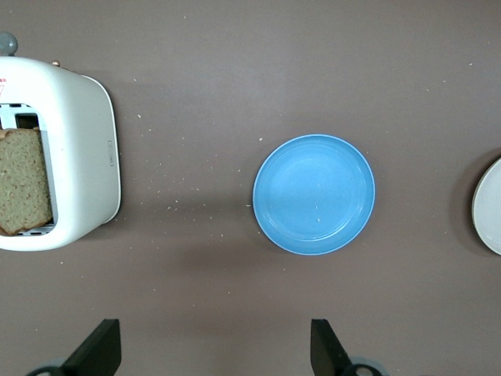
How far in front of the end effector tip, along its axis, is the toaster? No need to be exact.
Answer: 20cm.
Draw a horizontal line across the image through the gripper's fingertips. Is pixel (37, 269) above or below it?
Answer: Above.
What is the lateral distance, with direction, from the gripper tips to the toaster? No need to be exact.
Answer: Left by 23cm.
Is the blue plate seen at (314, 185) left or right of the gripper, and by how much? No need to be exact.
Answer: Right by 14cm.
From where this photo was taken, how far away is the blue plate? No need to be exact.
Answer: 53cm.
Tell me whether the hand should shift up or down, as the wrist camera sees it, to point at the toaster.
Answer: Up.
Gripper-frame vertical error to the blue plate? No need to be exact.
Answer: Up by 6cm.
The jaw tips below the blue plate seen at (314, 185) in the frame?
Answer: Yes.
